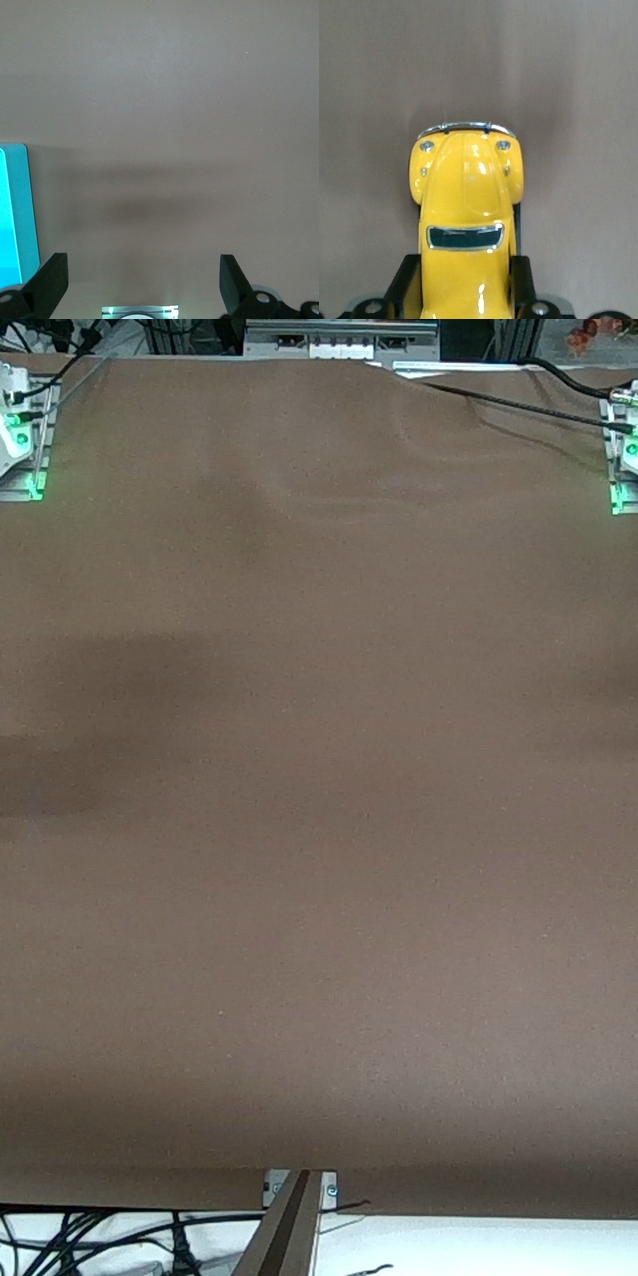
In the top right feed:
1. Need the farther of the car @ [464, 241] and the spot at pixel [407, 189] from the camera. Reply in plain English.
The spot at pixel [407, 189] is further.
2. From the camera, how far is the spot at pixel [633, 138] (meters)? Reply in plain English.
0.167 metres.
3. how far the car @ [464, 241] from the spot at pixel [633, 138]
(Unit: meters) Reply in plain English.
Estimated: 0.086 metres.
4. I'd like to know the distance between the spot at pixel [319, 19] and the spot at pixel [407, 189]. (Unit: meters) Reply in plain English.
About 0.082 metres.
5. How far is the spot at pixel [546, 106] to the spot at pixel [549, 87] (meters)? Reply in plain English.
Roughly 0.008 metres.
6. What's the depth to the spot at pixel [450, 103] (meters)? Reply in plain English.
0.167 metres or so.
7. Estimate the distance from the camera to the spot at pixel [319, 19]. (Unit: meters) Reply in plain English.
Close to 0.161 metres.
